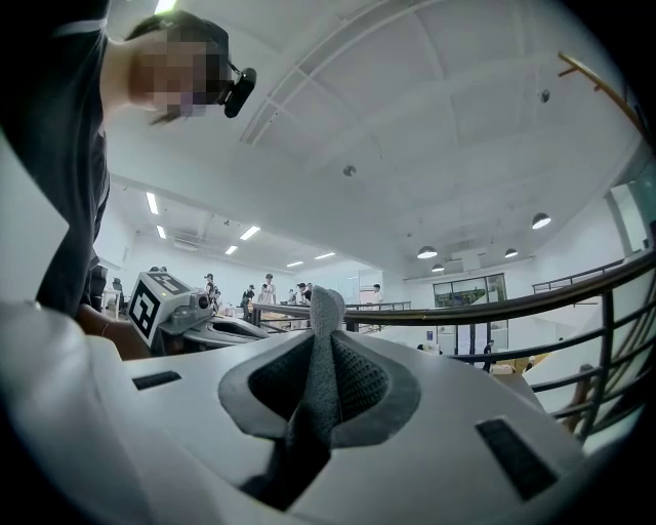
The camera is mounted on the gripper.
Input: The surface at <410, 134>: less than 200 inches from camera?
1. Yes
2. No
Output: 1.
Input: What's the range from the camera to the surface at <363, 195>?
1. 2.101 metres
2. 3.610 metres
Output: 2.
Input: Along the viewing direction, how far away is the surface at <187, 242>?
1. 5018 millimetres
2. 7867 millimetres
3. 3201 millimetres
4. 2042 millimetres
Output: 1.
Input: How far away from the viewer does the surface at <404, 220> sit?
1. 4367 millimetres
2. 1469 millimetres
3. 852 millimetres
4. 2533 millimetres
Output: 1.
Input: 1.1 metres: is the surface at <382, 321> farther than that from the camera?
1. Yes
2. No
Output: 2.
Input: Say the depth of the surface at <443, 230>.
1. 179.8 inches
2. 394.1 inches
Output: 1.
